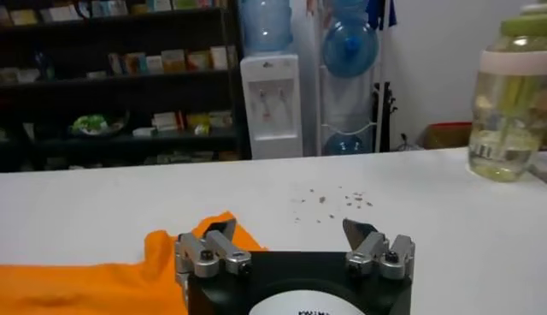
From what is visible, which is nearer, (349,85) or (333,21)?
(333,21)

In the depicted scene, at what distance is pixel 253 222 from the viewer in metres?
0.41

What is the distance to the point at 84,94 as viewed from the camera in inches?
74.60

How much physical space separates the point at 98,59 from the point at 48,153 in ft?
2.69

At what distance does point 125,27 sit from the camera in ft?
5.59

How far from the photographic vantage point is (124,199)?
494 mm

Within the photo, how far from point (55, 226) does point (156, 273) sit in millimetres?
238

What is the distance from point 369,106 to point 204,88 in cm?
106.2

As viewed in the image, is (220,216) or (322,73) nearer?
(220,216)

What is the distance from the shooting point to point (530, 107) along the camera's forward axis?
15.01 inches

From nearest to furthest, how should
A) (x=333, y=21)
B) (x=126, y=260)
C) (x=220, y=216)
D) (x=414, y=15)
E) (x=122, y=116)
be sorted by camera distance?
(x=126, y=260)
(x=220, y=216)
(x=333, y=21)
(x=414, y=15)
(x=122, y=116)

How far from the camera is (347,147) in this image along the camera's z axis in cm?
164.0

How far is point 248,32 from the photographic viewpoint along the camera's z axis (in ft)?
4.75

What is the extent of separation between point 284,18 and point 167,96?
929 mm

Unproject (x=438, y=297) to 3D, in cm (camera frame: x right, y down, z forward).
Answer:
(16.0, 13.4, 27.6)

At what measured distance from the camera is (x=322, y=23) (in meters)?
1.39

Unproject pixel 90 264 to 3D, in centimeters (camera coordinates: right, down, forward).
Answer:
(-23.9, 13.2, 35.9)

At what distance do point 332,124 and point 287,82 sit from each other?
1.813 ft

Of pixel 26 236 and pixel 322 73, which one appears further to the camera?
pixel 322 73

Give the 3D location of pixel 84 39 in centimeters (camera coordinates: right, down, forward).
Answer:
(-120.2, -75.1, 175.0)

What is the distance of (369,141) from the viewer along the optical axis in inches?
65.63

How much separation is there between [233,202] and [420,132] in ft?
5.70

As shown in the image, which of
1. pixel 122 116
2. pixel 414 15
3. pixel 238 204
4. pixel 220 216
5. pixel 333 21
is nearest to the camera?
pixel 220 216
